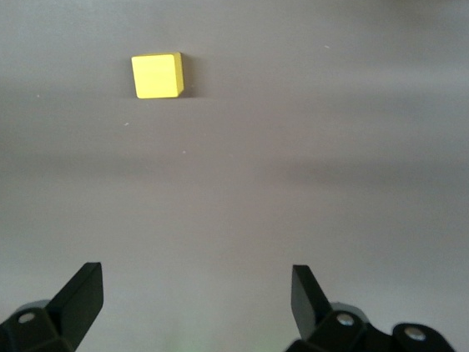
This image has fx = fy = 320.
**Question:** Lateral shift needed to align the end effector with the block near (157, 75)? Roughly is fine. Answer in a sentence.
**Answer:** Relative to the jaws, the side-to-side position of the block near (157, 75) is 6 centimetres to the left.

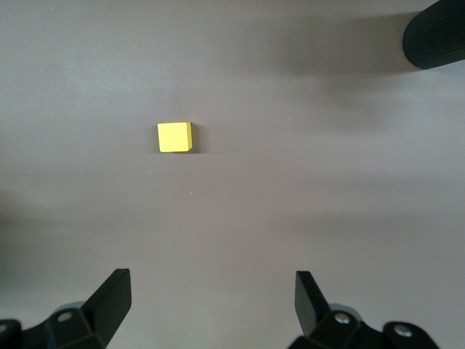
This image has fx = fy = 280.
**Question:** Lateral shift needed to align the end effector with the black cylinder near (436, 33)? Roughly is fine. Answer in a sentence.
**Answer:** Relative to the jaws, the side-to-side position of the black cylinder near (436, 33) is 29 centimetres to the right.

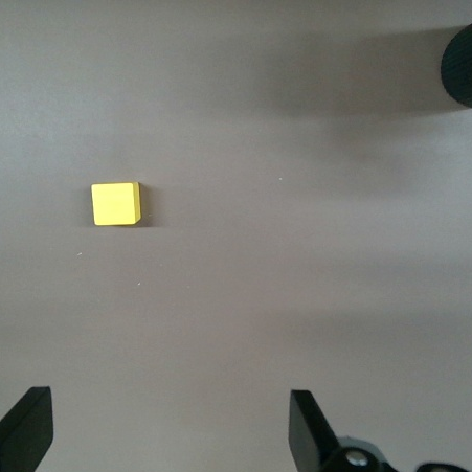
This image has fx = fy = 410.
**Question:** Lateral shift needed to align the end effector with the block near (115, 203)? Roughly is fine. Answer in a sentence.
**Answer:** Relative to the jaws, the side-to-side position of the block near (115, 203) is 9 centimetres to the left.

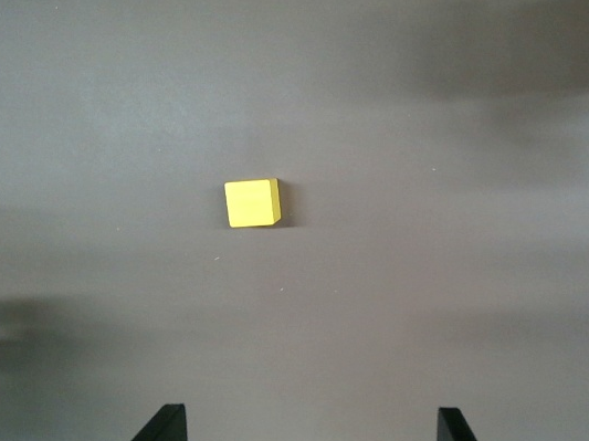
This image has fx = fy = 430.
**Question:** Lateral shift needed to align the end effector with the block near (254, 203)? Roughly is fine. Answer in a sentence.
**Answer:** Relative to the jaws, the side-to-side position of the block near (254, 203) is 8 centimetres to the left.

